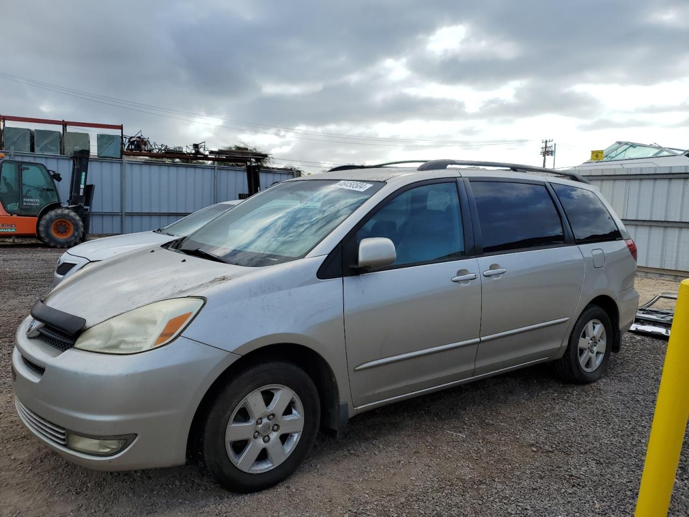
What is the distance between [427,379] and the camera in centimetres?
324

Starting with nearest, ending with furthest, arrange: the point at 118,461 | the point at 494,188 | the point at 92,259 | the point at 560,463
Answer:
the point at 118,461 < the point at 560,463 < the point at 494,188 < the point at 92,259

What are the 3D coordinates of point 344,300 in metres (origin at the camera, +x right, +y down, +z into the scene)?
(0.00, 0.23, 2.81)

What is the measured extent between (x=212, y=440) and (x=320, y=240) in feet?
3.81

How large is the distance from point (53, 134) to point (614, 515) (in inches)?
869

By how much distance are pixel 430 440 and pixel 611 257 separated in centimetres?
228

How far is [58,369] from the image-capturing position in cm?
236

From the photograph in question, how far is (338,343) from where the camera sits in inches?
110

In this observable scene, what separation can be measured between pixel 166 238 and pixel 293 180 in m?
2.92

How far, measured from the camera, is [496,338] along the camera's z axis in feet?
11.5

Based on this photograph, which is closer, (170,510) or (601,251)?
(170,510)

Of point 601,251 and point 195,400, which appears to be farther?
point 601,251

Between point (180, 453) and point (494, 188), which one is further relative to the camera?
point (494, 188)

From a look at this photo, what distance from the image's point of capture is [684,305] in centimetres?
171

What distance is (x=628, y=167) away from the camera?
39.9ft

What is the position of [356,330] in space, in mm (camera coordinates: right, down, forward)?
(66, 394, 2848)

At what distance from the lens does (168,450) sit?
2.38 metres

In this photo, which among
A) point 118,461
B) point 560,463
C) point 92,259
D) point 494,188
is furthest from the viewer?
point 92,259

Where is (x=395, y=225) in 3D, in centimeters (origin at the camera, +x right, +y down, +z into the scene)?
(31, -20, 319)

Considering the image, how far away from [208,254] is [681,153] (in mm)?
19115

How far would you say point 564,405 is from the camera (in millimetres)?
3898

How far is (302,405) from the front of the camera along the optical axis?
8.89ft

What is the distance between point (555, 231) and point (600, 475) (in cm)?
181
